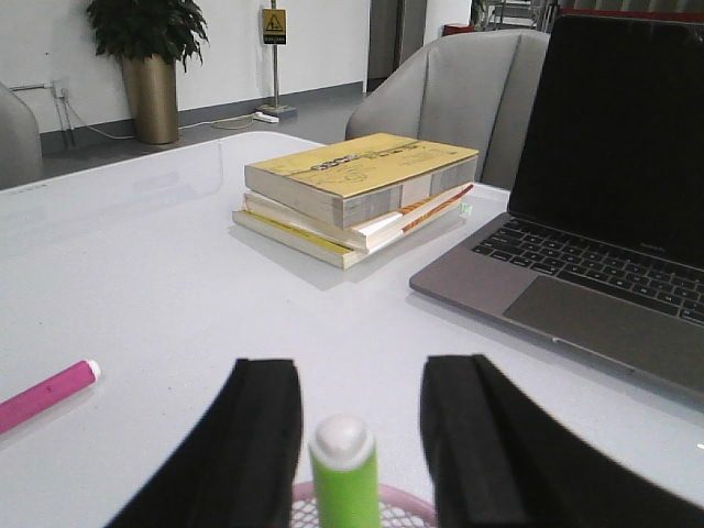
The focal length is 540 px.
Estimate the distance between the camera and the spot at pixel (552,482). Measure in meters. No need to be exact. Digits only.
0.07
Estimate the distance between the camera and the spot at pixel (310,325). Measure in meters. No need to be exact. Digits only.
0.41
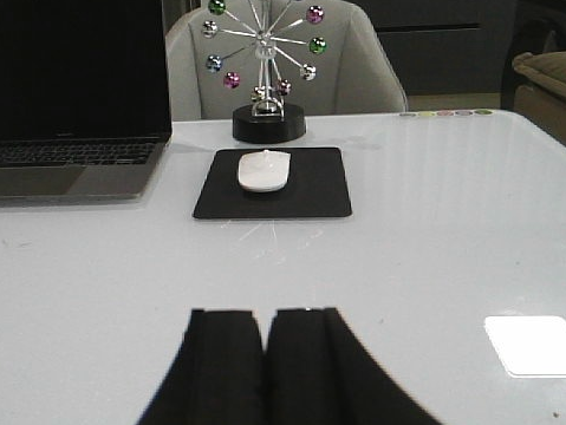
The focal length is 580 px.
Estimate the distance between the camera and the spot at pixel (125,266). Measure in meters. No need to be exact. Digits only.
0.51
Estimate the distance between the camera and the spot at pixel (207,163). Measure in meters. No need to be exact. Digits only.
0.73
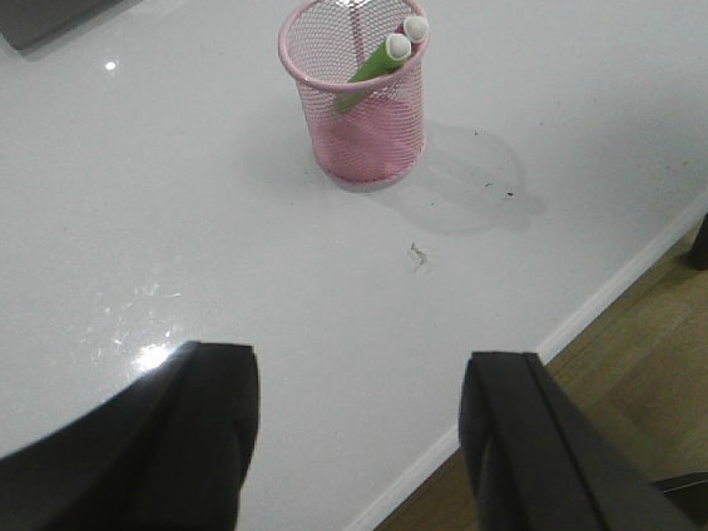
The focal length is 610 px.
Estimate the distance between the camera and the spot at pixel (524,85). Measure in meters. No need to be exact. Digits only.
0.45
Estimate the distance between the camera and the spot at pixel (669,357). Measure in meters. No need to be exact. Digits only.
1.12
